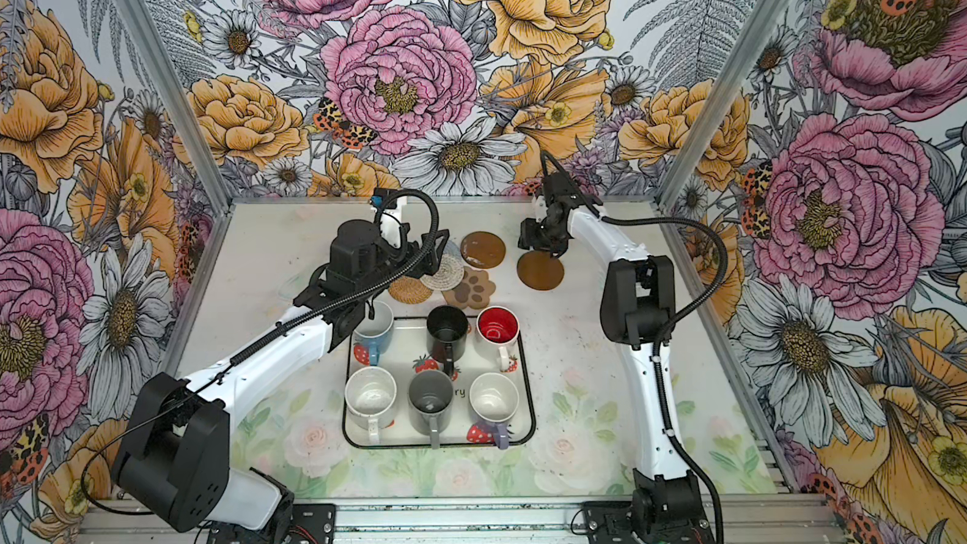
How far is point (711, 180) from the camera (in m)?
1.102
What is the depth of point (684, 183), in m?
1.209
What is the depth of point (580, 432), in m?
0.854
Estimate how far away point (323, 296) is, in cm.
63.2
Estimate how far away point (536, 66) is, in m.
1.006
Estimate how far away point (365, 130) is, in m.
1.125
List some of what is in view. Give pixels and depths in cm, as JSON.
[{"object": "woven rattan round coaster", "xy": [408, 289], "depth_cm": 105.8}, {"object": "cork paw print coaster", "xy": [475, 289], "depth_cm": 105.9}, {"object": "scratched brown round coaster", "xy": [482, 249], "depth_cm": 114.0}, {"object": "white mug red inside", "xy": [496, 328], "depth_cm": 96.5}, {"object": "white strawberry tray black rim", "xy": [408, 397], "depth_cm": 78.6}, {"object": "black mug", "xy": [446, 326], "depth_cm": 93.5}]
